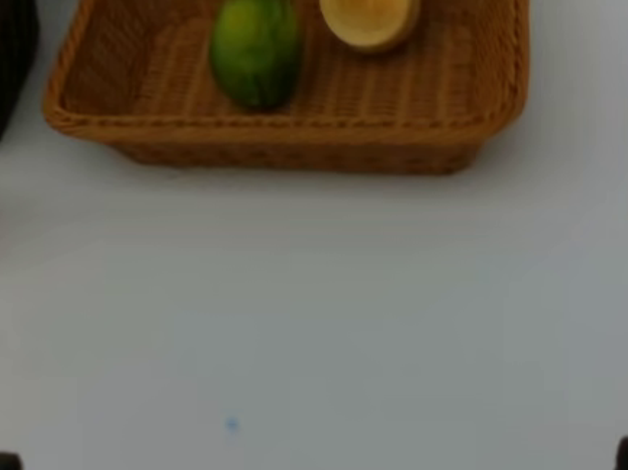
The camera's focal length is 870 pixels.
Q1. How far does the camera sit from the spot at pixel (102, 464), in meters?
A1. 0.455

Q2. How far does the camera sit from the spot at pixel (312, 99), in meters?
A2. 0.593

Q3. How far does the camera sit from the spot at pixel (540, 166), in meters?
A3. 0.551

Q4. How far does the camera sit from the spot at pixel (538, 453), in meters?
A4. 0.434

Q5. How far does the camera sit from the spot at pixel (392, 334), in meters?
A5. 0.486

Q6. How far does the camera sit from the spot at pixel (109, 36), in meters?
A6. 0.592

